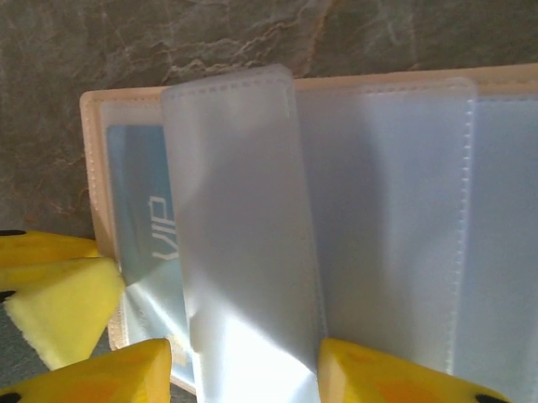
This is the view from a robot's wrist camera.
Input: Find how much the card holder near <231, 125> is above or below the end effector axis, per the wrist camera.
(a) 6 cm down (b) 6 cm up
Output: b
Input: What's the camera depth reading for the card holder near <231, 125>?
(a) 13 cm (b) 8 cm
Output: b
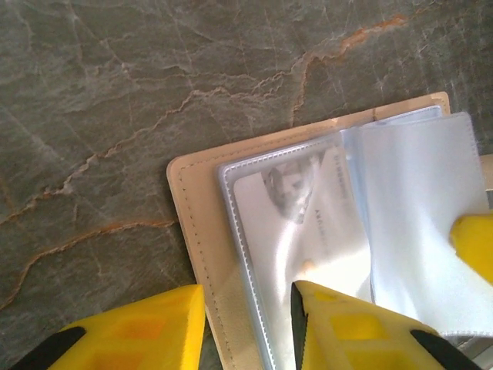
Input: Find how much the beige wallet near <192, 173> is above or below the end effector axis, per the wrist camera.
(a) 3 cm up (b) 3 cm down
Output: a
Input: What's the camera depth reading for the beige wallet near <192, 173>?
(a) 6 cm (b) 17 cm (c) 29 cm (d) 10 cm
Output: d
